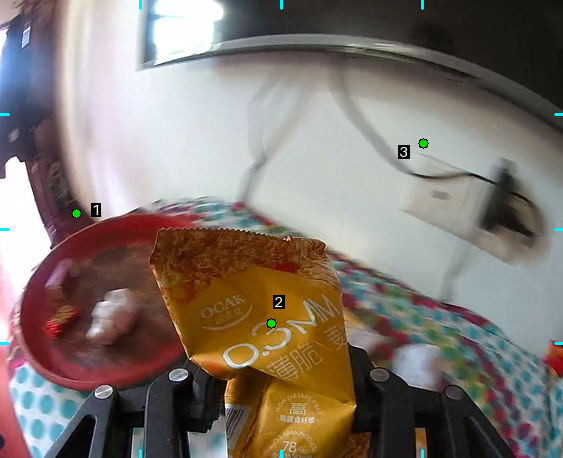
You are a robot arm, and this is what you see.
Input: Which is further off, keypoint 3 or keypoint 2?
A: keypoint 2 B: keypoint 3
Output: B
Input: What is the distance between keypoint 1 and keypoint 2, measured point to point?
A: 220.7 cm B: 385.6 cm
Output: A
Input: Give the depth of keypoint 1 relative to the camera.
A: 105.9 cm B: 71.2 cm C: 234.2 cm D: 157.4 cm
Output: D
